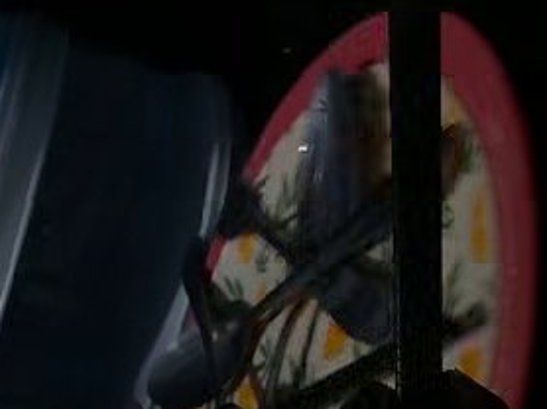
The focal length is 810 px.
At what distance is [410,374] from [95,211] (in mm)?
314

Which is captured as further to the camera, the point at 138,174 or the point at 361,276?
the point at 138,174

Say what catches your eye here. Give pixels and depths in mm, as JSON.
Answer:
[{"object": "red-rimmed plate", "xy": [504, 246], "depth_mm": 164}]

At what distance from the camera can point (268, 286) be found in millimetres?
288

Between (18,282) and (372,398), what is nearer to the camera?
(372,398)

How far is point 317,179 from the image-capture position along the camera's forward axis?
27.0 centimetres

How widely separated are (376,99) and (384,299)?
2.92 inches

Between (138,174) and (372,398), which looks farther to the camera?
(138,174)

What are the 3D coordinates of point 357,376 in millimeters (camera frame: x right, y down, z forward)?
(23, 47, 217)

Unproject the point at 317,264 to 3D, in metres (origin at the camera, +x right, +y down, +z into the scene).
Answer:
(0.014, 0.019, 0.257)

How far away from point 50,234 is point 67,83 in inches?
2.96

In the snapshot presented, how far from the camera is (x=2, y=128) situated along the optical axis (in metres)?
0.36

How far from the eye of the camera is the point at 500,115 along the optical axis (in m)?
0.18

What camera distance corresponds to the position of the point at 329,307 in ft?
0.80

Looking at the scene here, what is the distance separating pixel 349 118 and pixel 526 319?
12.4 centimetres

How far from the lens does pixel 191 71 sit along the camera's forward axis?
1.455 ft

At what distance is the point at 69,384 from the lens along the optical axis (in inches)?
16.06

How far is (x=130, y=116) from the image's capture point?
41.5 cm
